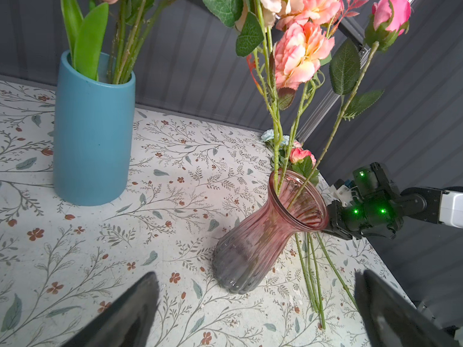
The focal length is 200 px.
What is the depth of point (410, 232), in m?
0.671
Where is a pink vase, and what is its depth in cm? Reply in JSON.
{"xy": [249, 249], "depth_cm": 31.0}
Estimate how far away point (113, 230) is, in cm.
33.3
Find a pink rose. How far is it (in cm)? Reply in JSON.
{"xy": [303, 47], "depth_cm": 20.9}
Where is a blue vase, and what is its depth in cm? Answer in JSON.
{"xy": [94, 106], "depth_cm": 23.5}
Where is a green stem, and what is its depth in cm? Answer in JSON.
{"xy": [319, 238], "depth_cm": 58.4}
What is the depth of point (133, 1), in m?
0.229
